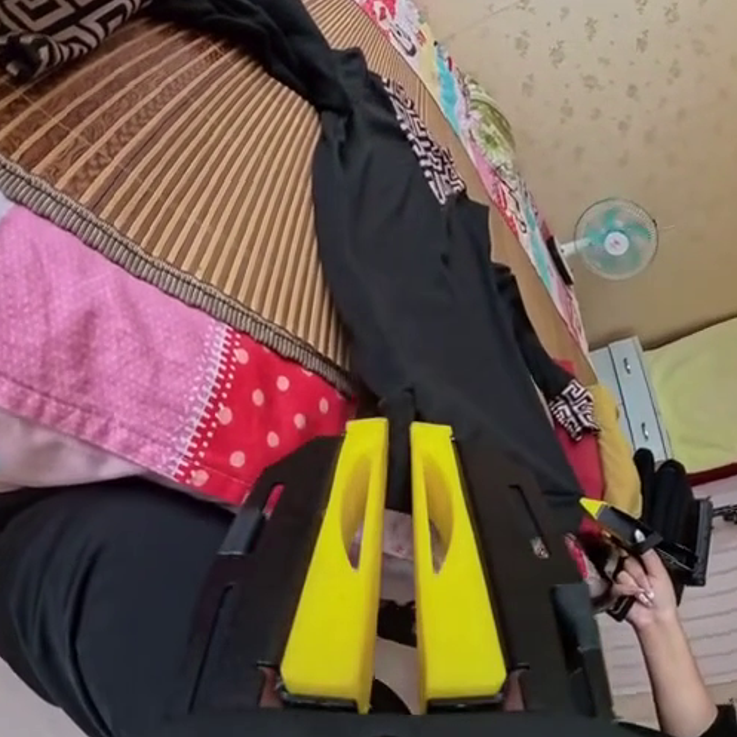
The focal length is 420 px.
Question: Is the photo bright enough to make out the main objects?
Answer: Yes, the scene is lit well enough to see the main objects clearly.

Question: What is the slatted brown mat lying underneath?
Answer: The slatted brown mat is under a black garment with patterned trim.

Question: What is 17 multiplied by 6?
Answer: 17 multiplied by 6 is 102.

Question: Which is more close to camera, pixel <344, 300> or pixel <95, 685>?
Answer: pixel <95, 685>

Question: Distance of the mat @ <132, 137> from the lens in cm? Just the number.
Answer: 20.8

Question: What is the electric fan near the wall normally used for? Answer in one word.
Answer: Cooling

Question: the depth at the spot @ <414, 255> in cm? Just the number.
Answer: 42.1

